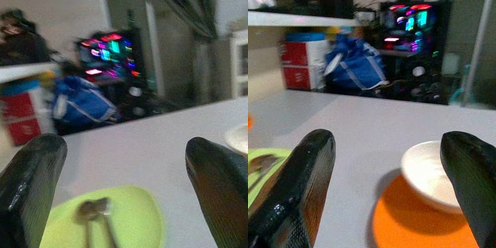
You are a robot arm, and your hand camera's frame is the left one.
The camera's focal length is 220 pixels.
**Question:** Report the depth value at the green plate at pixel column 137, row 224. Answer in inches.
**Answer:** 14.0in

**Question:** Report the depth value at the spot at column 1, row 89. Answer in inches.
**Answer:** 34.5in

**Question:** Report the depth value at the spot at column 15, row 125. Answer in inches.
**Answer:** 34.3in

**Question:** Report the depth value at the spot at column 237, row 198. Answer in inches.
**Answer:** 2.7in

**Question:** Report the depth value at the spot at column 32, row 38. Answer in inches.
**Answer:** 39.5in

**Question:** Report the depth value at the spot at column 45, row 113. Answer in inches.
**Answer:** 35.5in

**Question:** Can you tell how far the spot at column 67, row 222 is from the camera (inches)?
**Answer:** 15.1in

